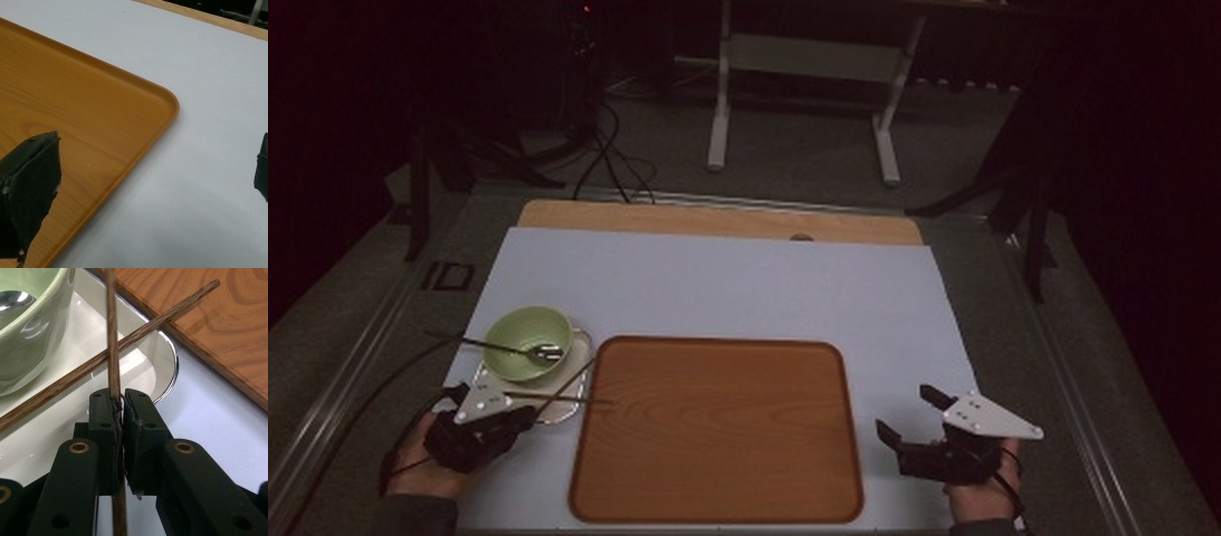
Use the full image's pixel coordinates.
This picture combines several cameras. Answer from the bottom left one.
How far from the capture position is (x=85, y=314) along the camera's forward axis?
158mm

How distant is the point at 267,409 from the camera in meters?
0.135

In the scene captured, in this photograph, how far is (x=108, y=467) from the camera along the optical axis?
0.080 m

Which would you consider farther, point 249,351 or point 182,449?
point 249,351

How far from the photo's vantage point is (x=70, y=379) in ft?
0.373

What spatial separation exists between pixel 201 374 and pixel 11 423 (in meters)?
0.108

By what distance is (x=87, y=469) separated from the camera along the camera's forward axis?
0.062 metres

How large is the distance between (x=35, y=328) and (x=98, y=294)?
0.277ft

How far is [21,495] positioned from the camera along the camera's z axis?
0.182ft

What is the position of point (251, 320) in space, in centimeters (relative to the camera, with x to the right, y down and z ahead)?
(7.0, -4.9, 15.8)

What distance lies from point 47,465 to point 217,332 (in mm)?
124

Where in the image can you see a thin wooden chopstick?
(113, 341)

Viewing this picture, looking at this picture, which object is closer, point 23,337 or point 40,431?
point 23,337

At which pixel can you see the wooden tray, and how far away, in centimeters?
(261, 341), 15.3 centimeters

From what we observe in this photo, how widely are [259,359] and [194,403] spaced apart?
0.045 m

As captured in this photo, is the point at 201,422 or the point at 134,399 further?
the point at 201,422

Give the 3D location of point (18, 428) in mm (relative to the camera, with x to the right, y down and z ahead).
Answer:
(-62, 14, 122)

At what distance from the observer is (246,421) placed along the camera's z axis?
139mm

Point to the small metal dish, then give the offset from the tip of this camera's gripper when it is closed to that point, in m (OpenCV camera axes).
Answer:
(149, 362), offset (0.017, -0.030, 0.034)

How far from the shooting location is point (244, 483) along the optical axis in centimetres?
12.4
